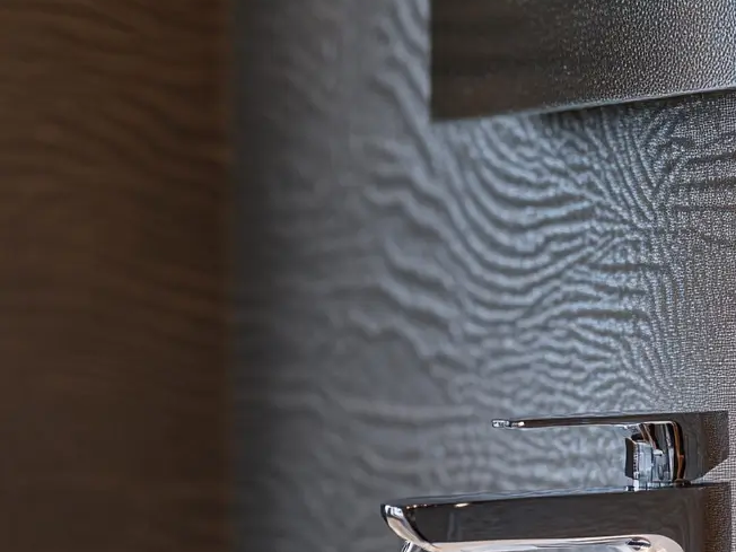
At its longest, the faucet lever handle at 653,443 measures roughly 0.11 m.
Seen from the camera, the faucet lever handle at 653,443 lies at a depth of 1.44 m.
